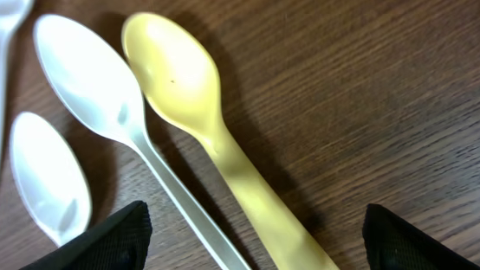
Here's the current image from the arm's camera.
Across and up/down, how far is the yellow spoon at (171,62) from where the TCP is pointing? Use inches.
left by 1.5, then up by 1.6
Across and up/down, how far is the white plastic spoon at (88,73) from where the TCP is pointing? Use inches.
left by 3.0, then up by 1.4
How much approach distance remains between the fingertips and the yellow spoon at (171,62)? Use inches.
1.9
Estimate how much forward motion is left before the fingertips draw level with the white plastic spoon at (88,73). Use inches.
2.0
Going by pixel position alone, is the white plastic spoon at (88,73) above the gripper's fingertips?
yes
